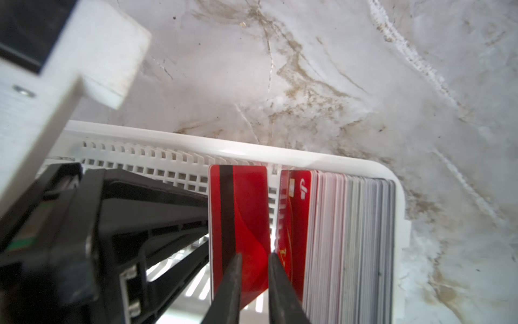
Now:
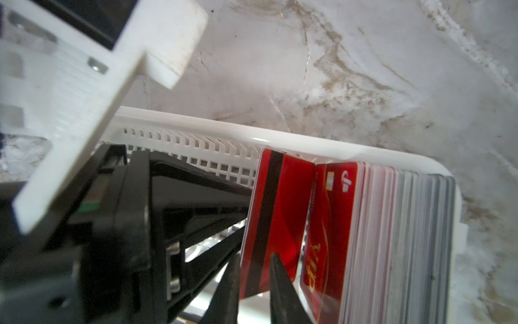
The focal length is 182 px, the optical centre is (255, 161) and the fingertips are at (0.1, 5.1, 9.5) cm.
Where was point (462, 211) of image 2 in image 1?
[409, 207]
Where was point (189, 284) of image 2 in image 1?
[152, 304]
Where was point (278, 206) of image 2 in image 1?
[241, 218]
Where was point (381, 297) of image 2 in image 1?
[337, 296]
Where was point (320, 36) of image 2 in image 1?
[282, 45]
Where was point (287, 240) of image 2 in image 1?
[255, 248]
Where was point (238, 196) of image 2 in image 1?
[202, 210]
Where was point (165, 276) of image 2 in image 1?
[121, 302]
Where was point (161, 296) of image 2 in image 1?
[119, 323]
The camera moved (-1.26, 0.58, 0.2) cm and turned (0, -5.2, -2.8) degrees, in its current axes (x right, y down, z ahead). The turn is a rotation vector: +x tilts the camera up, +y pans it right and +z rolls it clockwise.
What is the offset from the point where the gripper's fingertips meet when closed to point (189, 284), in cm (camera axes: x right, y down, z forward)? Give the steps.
In image 1: (152, 304)
Lens distortion: small
With the camera's turn undone = (152, 304) rotated by (0, 5.2, 2.8) degrees = (166, 293)
Parallax in x = 166 - 189 = -23 px
Pixels from centre = 166 - 255 = -89 px
Depth = (focal length * move right - pixels from centre * move ahead) / parallax = (182 * (-1.26) - (-89) * 0.2) / (-23) = (-229.32 - (-17.8)) / (-23) = -211.52 / (-23) = 9.2 cm
Right of the camera: about -3.3 cm
Down from the camera: about 5.8 cm
From the fingertips = (right, down, depth) - fingertips = (-3.3, 5.8, 9.2) - (0.1, 5.1, 9.5) = (-3.4, 0.7, -0.3) cm
Between the fingers? maybe
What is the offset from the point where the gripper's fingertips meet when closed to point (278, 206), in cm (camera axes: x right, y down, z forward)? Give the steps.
In image 1: (241, 218)
Lens distortion: small
With the camera's turn undone = (241, 218) rotated by (0, 5.2, 2.8) degrees = (255, 217)
Parallax in x = 255 - 278 = -23 px
Pixels from centre = 255 - 255 = 0 px
Depth = (focal length * move right - pixels from centre * move ahead) / parallax = (182 * (-1.26) - 0 * 0.2) / (-23) = (-229.32 - 0) / (-23) = -229.32 / (-23) = 10.0 cm
Right of the camera: about 1.3 cm
Down from the camera: about 2.3 cm
From the fingertips = (right, down, depth) - fingertips = (1.3, 2.3, 10.0) - (0.1, 5.1, 9.5) = (1.2, -2.8, 0.5) cm
Between the fingers? no
